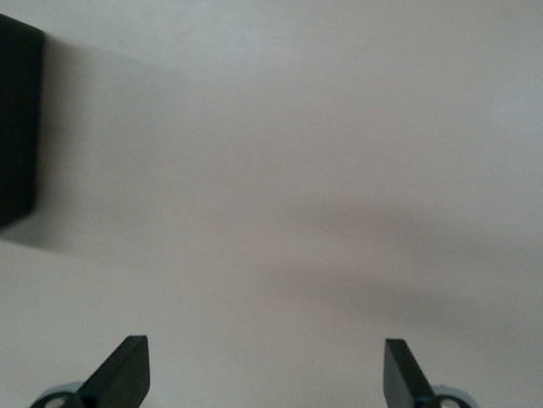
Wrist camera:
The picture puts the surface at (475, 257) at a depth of 45.4 centimeters.
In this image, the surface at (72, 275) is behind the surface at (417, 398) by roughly 41.6 centimeters.
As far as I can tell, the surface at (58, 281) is 53.1 centimeters from the camera.
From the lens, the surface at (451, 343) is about 48.1 centimeters away.
